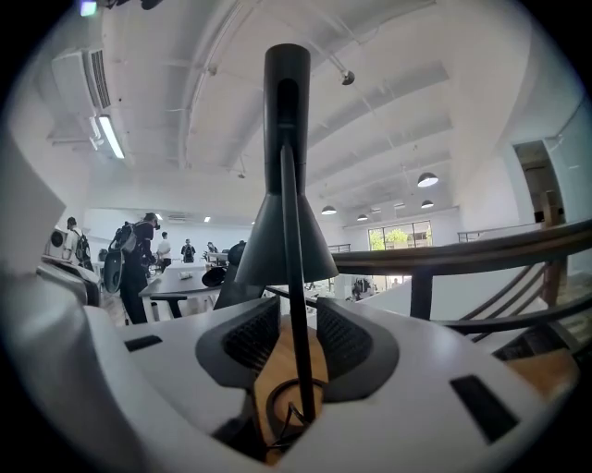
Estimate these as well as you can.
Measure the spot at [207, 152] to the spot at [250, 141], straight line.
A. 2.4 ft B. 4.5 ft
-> B
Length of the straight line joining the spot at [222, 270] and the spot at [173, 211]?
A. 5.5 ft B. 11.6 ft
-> B
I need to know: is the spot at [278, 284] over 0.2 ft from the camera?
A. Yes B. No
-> A
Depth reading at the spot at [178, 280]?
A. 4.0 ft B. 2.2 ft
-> A
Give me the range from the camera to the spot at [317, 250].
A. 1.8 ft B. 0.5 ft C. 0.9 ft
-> B
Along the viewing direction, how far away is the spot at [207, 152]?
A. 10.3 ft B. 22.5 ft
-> A
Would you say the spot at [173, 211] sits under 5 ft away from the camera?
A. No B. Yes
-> A
